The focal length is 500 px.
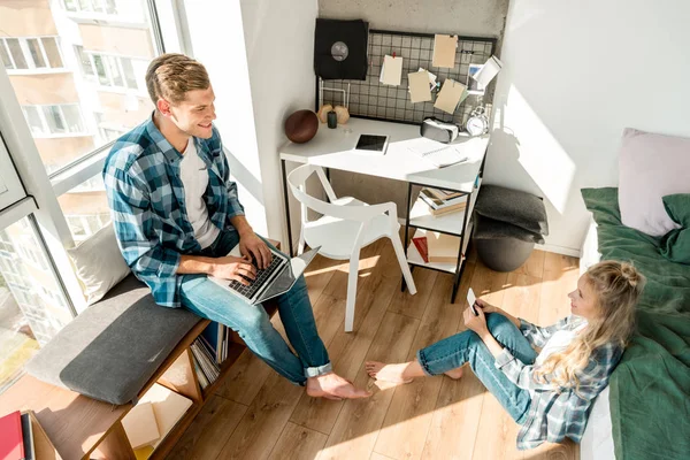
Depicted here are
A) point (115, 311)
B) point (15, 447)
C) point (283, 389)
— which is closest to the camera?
point (15, 447)

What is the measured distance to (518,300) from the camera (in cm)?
245

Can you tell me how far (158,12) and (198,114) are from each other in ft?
2.49

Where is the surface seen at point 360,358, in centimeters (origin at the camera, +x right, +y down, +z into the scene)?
(7, 55, 217)

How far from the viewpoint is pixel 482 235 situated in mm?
2400

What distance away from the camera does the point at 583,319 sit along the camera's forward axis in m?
1.62

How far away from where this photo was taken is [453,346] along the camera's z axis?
185cm

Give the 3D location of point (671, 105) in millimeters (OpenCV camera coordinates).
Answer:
(1426, -546, 2201)

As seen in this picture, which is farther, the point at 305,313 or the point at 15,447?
the point at 305,313

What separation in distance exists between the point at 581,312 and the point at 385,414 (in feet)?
2.78

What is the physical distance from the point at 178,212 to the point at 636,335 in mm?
1562

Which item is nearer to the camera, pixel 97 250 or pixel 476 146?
pixel 97 250

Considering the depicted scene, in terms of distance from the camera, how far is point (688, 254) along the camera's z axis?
6.41 feet

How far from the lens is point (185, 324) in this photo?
1.70m

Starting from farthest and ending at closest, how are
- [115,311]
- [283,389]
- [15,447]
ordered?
[283,389]
[115,311]
[15,447]

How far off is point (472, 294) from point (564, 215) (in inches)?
42.0

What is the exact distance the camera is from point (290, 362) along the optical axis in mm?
1908

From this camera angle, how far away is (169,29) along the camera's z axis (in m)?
2.10

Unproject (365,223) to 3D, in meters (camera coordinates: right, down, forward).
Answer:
(0.08, -0.02, 1.99)

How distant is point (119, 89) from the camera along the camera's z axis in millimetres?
2037

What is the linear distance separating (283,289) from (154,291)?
443 millimetres

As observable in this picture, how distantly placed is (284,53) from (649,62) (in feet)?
5.17

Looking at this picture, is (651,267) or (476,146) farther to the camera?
(476,146)
